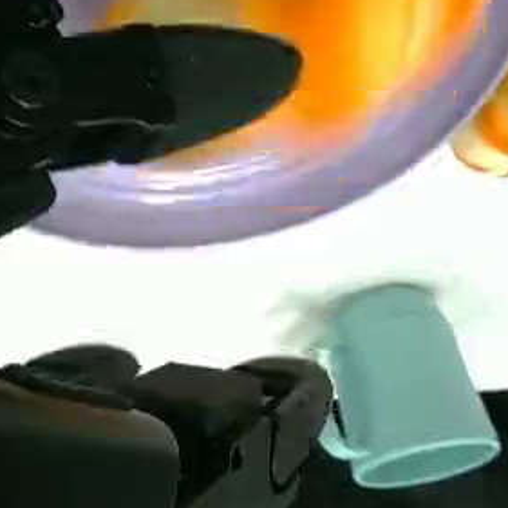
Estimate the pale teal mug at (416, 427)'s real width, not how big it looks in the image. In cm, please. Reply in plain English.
My estimate is 7.4 cm.
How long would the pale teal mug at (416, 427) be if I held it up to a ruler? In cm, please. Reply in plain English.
11.3 cm.
